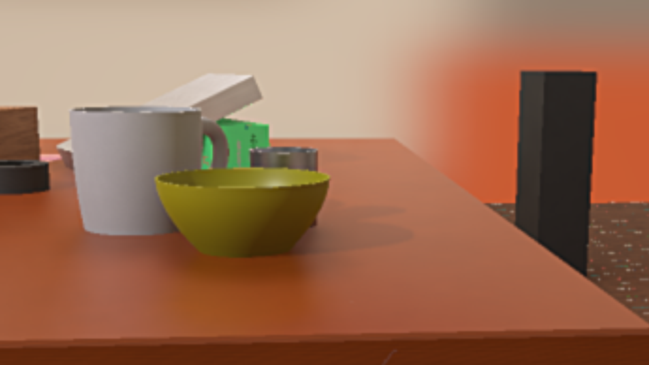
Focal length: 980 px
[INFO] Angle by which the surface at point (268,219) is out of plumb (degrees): 27 degrees
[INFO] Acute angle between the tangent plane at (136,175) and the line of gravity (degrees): 4 degrees
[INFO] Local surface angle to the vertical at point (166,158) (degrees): 2 degrees
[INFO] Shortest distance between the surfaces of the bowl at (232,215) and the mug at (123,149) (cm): 1.7 cm
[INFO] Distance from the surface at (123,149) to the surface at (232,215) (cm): 9.9 cm
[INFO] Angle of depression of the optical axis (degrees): 7 degrees
